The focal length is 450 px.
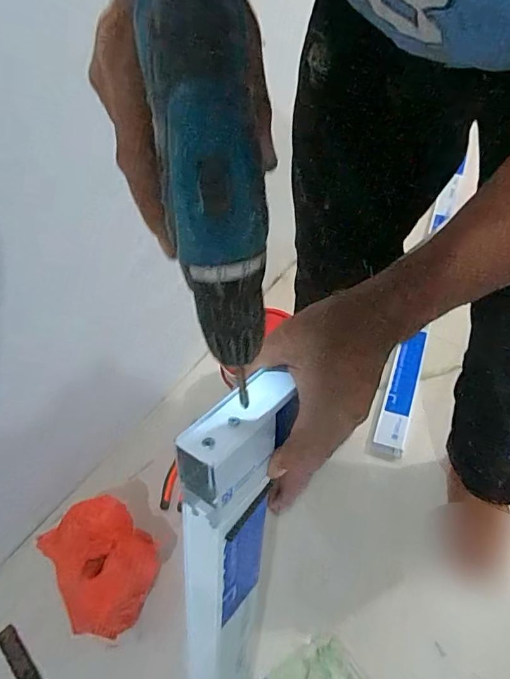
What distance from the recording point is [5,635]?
0.792 metres

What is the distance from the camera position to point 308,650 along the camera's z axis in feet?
2.370

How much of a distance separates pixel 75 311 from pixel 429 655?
0.798m

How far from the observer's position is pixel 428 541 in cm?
81.7

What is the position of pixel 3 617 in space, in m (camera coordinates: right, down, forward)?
(-0.432, 0.479, 0.807)

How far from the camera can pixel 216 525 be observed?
0.315 meters

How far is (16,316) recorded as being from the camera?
2.309 feet

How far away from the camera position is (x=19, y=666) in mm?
765

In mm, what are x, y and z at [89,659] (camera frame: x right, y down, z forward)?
(-271, 522, 765)

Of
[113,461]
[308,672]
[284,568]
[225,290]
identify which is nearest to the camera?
[225,290]

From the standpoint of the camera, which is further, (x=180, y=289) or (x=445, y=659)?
(x=180, y=289)

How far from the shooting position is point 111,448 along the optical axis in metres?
0.996

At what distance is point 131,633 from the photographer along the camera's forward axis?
78.1 cm

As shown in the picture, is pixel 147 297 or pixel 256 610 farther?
pixel 147 297

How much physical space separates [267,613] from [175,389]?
0.499 meters

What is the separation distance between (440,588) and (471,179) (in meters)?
0.662

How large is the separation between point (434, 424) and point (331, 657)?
0.449 m

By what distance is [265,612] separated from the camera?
75.4cm

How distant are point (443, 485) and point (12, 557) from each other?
2.662 ft

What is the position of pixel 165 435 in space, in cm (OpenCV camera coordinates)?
(-20.1, 21.4, 102.5)

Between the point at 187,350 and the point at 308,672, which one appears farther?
the point at 187,350

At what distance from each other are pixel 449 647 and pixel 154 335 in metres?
0.751

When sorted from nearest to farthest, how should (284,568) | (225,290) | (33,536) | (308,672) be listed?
(225,290) → (308,672) → (284,568) → (33,536)
